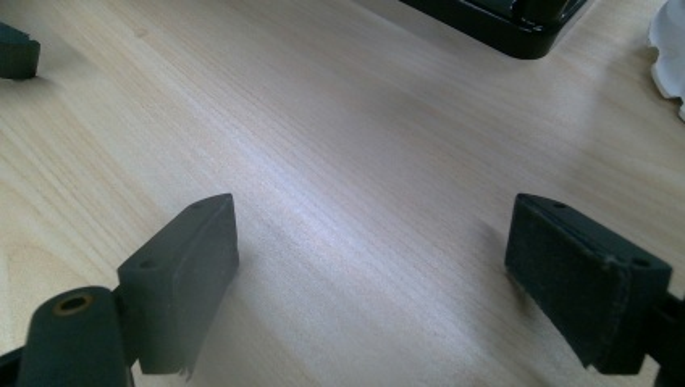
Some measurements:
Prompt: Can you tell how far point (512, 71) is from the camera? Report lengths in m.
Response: Close to 0.140 m.

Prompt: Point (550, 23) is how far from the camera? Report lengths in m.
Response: 0.133 m, roughly.

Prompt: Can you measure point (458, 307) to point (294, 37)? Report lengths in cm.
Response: 12.4 cm

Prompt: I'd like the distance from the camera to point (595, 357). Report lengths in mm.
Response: 63 mm or so.

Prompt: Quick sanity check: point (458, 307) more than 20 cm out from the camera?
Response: No

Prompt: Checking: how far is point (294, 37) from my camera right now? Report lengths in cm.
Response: I'd estimate 15.0 cm.

